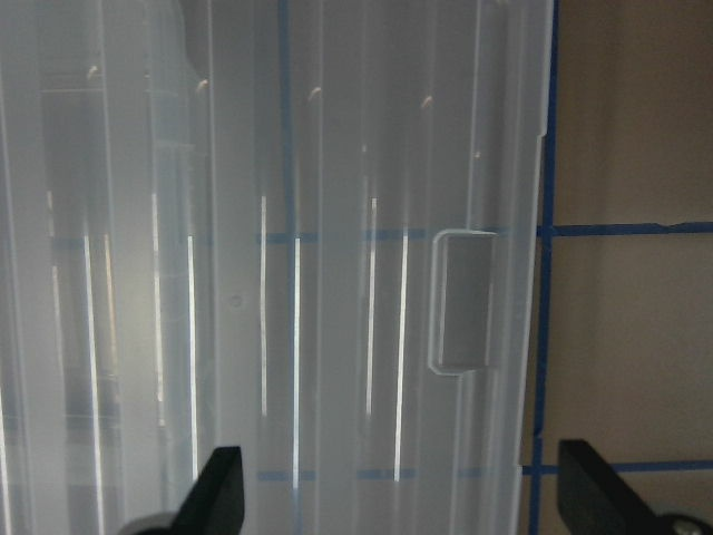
What depth does the camera see the spot at (563,426) at?
A. 51.1 cm
B. 95.3 cm
A. 51.1 cm
Tell me if the spot at (588,211) is nearer to the camera than 90 cm.
A. No
B. Yes
B. Yes
So how far away from us is the spot at (401,56) in this picture?
A. 45.7 cm
B. 77.8 cm
A. 45.7 cm
From the camera, how far is the spot at (595,119)?
A. 25.7 cm
B. 46.5 cm
C. 14.2 cm
B. 46.5 cm
How much distance separates the camera from the spot at (41,205)?
A. 163.4 cm
B. 42.5 cm
C. 83.3 cm
B. 42.5 cm
